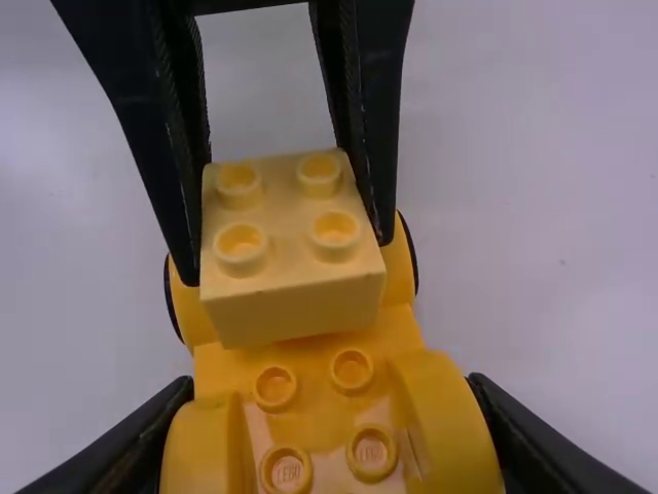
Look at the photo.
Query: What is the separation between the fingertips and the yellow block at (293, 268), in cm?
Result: 3.8 cm
